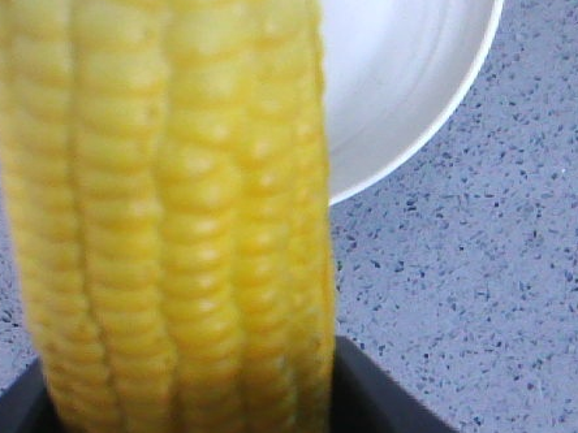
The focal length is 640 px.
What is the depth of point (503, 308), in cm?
23.7
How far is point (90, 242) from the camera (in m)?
0.078
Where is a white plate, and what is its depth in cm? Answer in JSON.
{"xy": [410, 3], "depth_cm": 24.1}
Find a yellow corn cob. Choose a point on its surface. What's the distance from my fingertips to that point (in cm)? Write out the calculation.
Where the fingertips would meet: pixel (195, 384), depth ≈ 12.0 cm
Yellow corn cob: pixel (155, 79), depth ≈ 7.0 cm
Forward = object depth − fingertip depth = 7.0 − 12.0 = -5.0 cm
Right of the fingertips ≈ -0.4 cm
Down from the fingertips ≈ -4.6 cm
Distance = √(forward² + right² + down²) = √((-5.0)² + (-0.4)² + (-4.6)²) = 6.8 cm
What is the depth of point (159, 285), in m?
0.079
